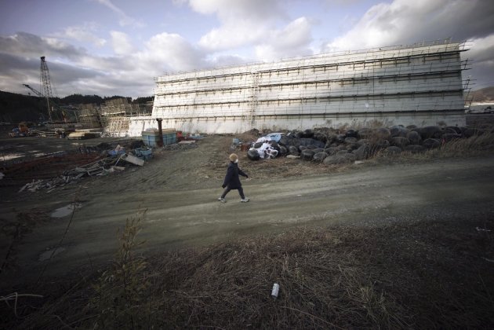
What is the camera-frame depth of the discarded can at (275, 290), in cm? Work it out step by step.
Edges: (276, 283), (274, 297)
Real size across the line of sight ≈ 23.8 cm
Size in the image = √((276 − 274)² + (297 − 283)²) = 14 px
Focal length ≈ 200 px
Depth = focal length × real size / size in the image = 200 × 23.8 / 14 = 340.0 cm
